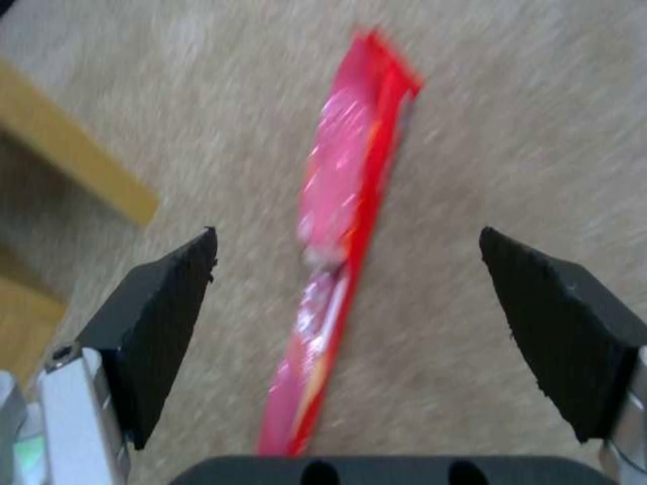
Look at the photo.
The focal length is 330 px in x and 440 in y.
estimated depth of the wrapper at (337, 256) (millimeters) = 195
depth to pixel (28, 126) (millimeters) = 215
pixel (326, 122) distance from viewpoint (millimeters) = 206
